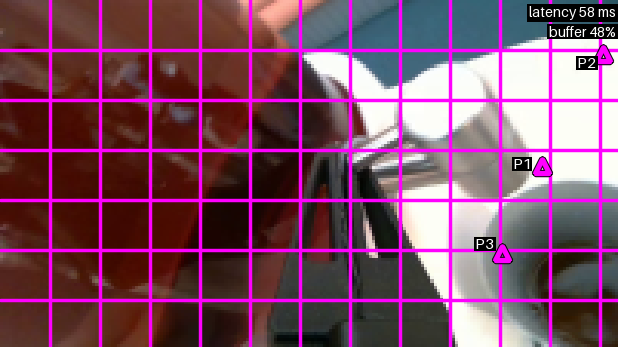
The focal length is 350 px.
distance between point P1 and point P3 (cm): 18.3
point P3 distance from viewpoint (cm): 19.0
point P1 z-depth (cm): 32.4
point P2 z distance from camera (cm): 32.4
